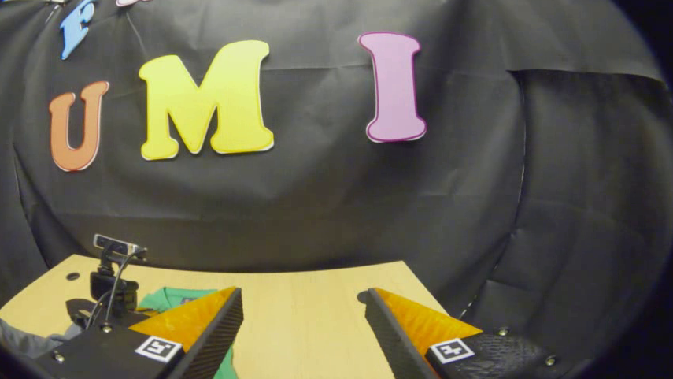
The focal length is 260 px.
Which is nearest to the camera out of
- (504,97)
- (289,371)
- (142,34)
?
(289,371)

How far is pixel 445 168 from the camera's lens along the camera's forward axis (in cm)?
63.6

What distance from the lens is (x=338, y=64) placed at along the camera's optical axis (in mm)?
543

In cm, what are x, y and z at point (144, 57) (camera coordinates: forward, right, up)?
(44.9, -51.1, 41.5)

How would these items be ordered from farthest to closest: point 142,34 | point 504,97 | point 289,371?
point 504,97, point 142,34, point 289,371

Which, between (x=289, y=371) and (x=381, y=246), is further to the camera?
(x=381, y=246)

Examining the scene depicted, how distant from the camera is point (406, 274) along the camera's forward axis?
0.605 metres

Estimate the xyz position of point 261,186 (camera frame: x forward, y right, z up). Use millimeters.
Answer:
(570, -173, 8)

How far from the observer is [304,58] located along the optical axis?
53.0 centimetres

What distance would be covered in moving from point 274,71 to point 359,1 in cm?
35.4

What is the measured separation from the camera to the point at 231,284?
1.814 feet

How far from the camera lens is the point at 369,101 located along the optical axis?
56.6 centimetres

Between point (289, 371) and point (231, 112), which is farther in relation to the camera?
point (231, 112)

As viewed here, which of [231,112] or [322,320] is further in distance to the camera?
[231,112]

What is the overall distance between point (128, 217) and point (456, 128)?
3.094 ft

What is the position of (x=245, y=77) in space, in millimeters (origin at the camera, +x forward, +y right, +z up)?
(515, -208, 299)

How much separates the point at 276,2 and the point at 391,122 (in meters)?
0.489

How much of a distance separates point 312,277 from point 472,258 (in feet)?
1.666

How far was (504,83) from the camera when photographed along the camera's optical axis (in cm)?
60.4

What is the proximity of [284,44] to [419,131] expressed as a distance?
0.415m

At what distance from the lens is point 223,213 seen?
0.570 m

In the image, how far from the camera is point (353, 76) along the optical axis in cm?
55.2

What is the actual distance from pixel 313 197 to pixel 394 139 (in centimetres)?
25.2
